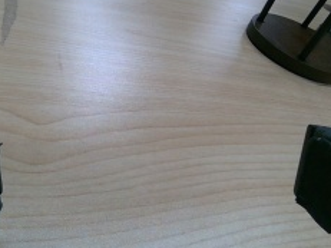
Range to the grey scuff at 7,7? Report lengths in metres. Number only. 0.213
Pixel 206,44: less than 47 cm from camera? yep
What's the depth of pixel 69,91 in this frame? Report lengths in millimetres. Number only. 176
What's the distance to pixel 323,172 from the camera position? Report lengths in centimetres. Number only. 8.6
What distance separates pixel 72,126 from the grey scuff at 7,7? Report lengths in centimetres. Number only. 12.3
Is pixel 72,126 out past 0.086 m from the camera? yep
